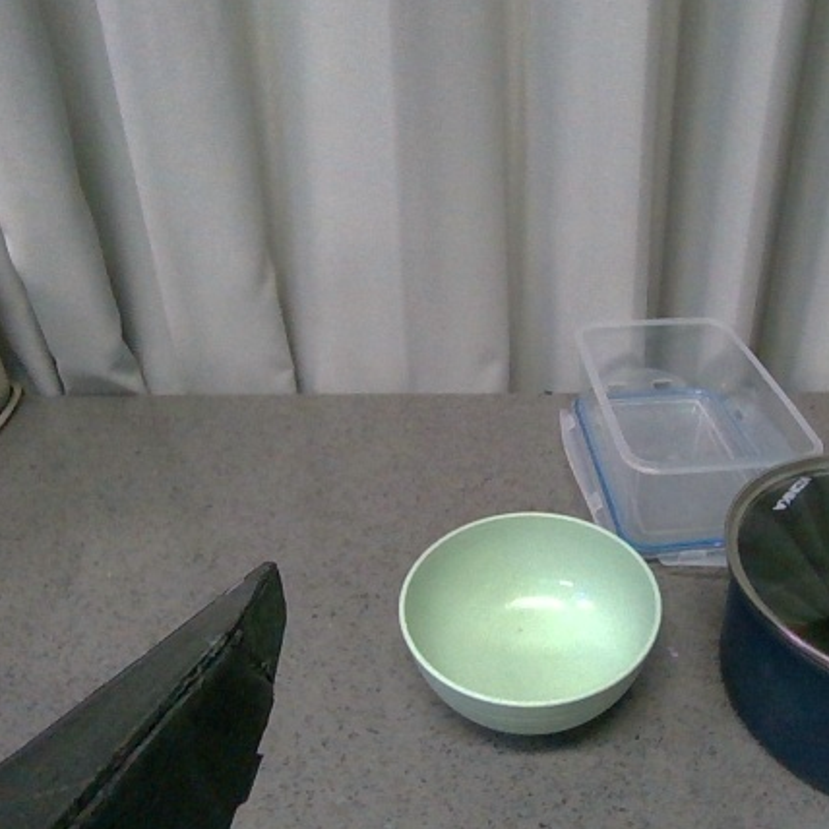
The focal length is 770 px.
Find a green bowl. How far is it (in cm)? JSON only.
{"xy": [529, 611], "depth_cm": 44.8}
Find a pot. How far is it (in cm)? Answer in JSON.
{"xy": [826, 671], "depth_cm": 31.9}
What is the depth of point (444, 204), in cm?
60.5
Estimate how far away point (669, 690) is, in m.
0.415
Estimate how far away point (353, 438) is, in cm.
63.1
